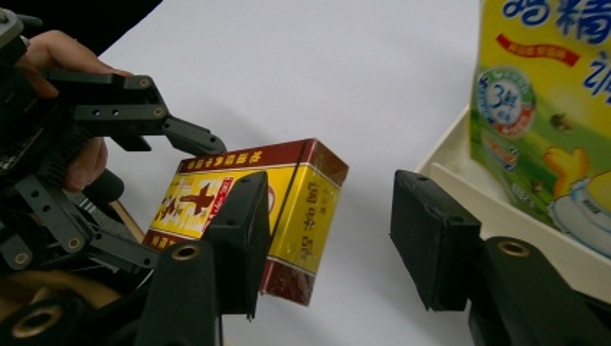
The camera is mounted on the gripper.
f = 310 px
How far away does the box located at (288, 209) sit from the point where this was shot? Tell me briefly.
I'd estimate 11.3cm.

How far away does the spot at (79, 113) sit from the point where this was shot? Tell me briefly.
I'd estimate 17.1cm.

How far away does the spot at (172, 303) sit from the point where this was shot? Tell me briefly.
I'd estimate 5.1cm.

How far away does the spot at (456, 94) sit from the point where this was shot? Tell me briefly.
I'd estimate 28.9cm.

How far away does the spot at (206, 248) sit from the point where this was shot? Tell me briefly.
I'd estimate 6.4cm.

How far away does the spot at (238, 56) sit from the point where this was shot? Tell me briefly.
I'd estimate 40.8cm.

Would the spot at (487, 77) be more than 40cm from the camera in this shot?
No

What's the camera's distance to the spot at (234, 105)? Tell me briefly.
About 36.9cm.

